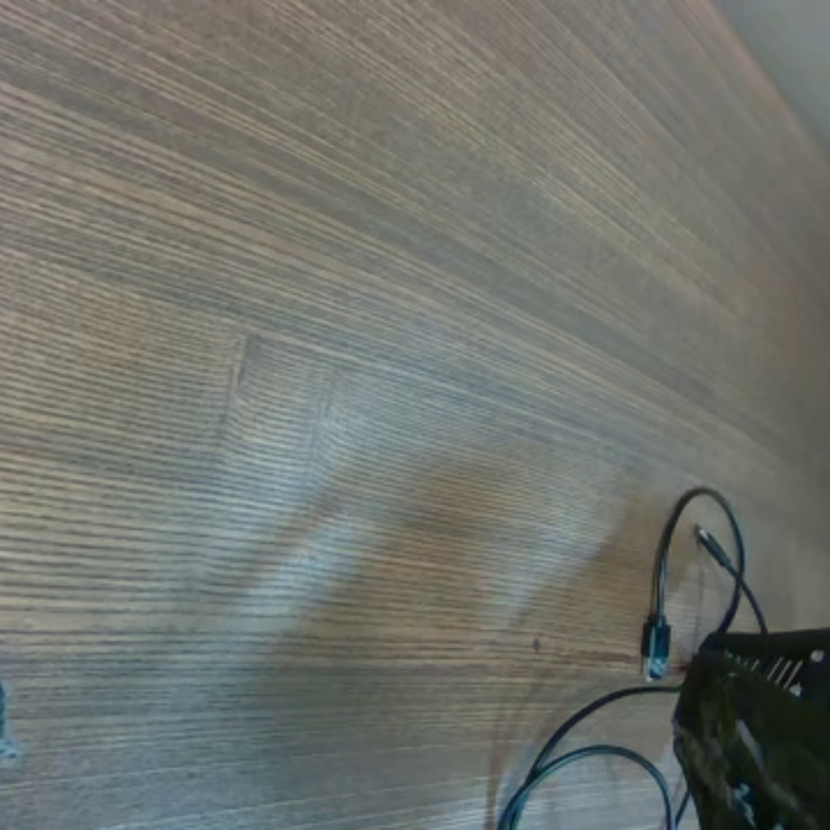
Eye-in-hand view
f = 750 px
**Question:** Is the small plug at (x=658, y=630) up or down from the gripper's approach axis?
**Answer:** Down

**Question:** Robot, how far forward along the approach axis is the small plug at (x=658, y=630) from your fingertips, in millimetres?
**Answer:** ~243 mm

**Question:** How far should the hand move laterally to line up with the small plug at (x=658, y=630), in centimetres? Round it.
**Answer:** Right: 17 cm

